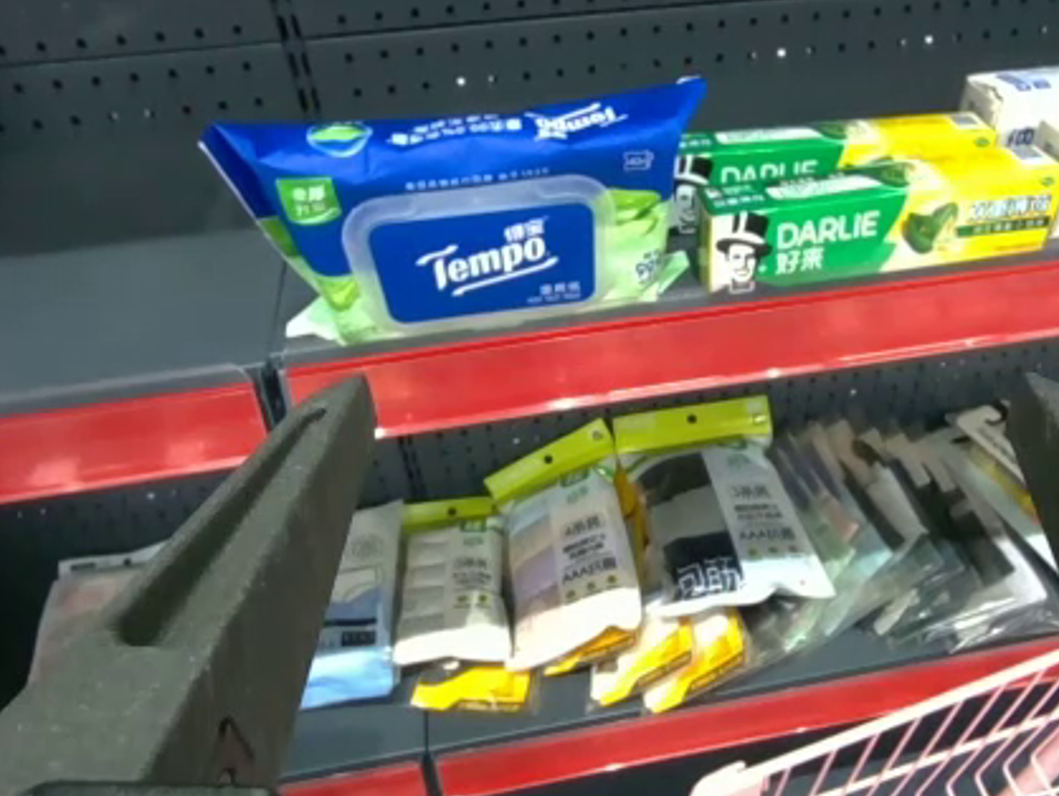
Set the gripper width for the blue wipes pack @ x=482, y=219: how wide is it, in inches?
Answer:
~3.9 in
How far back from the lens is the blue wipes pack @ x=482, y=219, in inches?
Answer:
~14.4 in
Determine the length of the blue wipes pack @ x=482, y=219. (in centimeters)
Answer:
~18.2 cm
